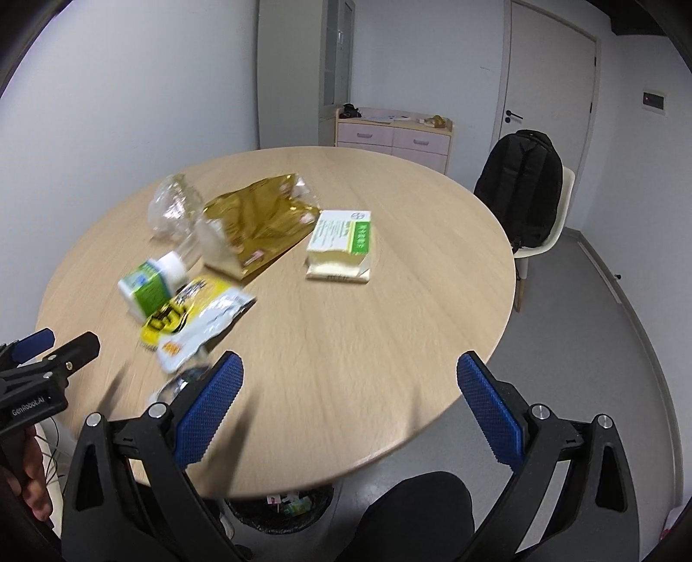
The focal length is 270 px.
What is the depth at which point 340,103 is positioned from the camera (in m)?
1.586

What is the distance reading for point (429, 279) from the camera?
25.6 cm

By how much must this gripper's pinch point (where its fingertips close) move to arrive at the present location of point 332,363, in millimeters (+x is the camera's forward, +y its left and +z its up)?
(52, 15, -21)

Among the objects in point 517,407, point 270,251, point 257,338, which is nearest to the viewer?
point 517,407

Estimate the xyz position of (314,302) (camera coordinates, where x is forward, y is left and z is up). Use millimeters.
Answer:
(227, 32, -18)

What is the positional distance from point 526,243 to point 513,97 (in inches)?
63.09

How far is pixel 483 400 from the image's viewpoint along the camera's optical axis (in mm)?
83

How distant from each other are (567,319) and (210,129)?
2.216m

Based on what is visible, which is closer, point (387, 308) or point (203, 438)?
point (203, 438)

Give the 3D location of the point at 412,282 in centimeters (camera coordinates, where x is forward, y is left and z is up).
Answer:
(25.2, -5.8, -0.1)

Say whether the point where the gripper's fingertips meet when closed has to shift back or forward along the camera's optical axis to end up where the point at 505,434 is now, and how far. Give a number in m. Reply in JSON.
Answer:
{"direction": "back", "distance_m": 0.065}

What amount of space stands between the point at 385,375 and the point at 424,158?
5.782 ft

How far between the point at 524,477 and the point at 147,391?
22.6cm

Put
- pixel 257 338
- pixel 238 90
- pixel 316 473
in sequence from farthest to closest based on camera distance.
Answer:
pixel 238 90 > pixel 257 338 > pixel 316 473

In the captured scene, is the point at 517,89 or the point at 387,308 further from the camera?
the point at 517,89

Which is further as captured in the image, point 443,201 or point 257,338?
point 443,201

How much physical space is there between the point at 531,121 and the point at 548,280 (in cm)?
135.4

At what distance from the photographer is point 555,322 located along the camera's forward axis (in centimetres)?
118.0

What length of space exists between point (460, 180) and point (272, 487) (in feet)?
7.948

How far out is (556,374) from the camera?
3.054 ft

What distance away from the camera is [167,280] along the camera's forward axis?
20.1 centimetres

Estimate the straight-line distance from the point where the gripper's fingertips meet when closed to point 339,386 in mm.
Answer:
51

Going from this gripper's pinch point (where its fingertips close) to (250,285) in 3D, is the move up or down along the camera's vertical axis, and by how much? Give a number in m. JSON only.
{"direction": "up", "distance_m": 0.033}

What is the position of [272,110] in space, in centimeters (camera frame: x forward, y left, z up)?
(124.0, 45.5, 97.8)

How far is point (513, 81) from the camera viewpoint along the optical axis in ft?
4.571

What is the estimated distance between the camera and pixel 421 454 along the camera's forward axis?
2.406 feet

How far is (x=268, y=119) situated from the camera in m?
1.280
